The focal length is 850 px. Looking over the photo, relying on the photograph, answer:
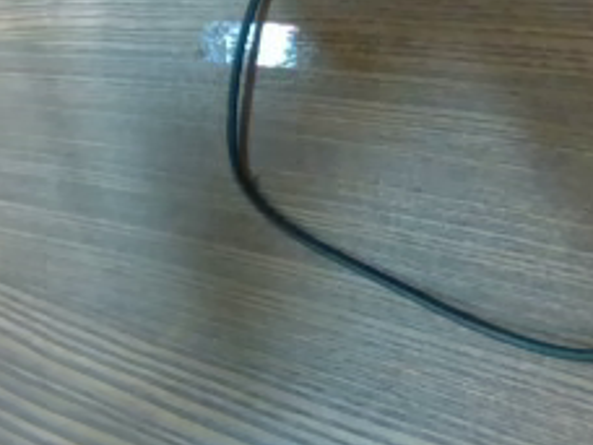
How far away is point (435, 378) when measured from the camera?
0.286 meters

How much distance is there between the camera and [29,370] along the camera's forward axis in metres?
0.388

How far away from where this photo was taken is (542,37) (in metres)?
0.279

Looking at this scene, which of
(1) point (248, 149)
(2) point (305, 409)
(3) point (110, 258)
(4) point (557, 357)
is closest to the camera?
(4) point (557, 357)

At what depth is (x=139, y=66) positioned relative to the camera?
377mm

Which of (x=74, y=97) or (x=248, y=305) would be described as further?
(x=74, y=97)

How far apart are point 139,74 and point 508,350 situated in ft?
0.666

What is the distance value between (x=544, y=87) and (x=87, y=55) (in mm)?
221

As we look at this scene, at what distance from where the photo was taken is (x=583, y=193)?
266 mm

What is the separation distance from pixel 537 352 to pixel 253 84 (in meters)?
0.152

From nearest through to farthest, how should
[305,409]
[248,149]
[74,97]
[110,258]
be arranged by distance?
[305,409], [248,149], [110,258], [74,97]

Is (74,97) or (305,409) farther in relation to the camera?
(74,97)

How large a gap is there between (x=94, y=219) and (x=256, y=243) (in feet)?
0.292

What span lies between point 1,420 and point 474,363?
0.229 m

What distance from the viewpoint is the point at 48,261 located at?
39.2 centimetres

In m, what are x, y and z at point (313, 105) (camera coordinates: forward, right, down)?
(0.324, 0.007, -0.046)

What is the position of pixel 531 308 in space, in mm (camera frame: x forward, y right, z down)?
(272, 74, 27)

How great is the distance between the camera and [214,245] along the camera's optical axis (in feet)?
1.121

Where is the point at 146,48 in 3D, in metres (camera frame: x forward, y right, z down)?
(0.376, -0.068, -0.079)

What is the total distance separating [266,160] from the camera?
1.093ft

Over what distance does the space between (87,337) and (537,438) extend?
0.196m

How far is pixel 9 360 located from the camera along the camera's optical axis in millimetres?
397

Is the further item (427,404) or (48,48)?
(48,48)
